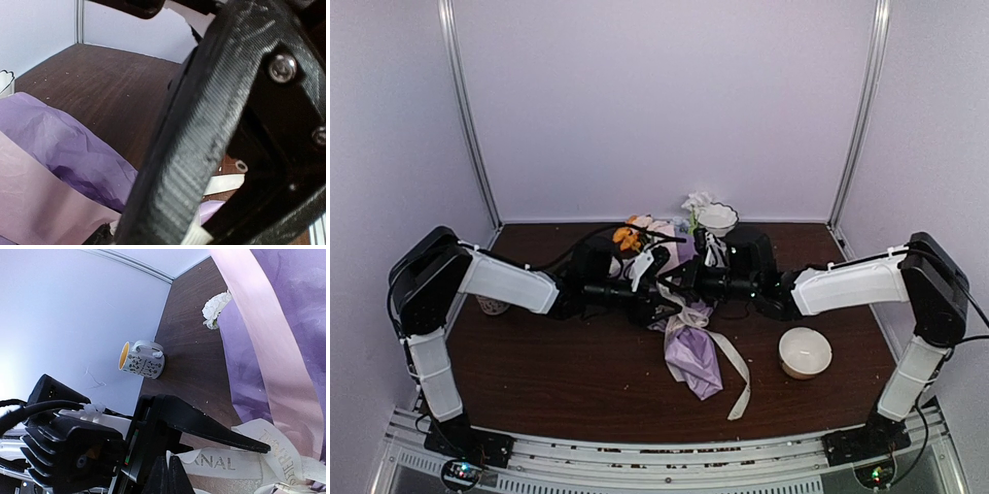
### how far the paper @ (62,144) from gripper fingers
145 mm

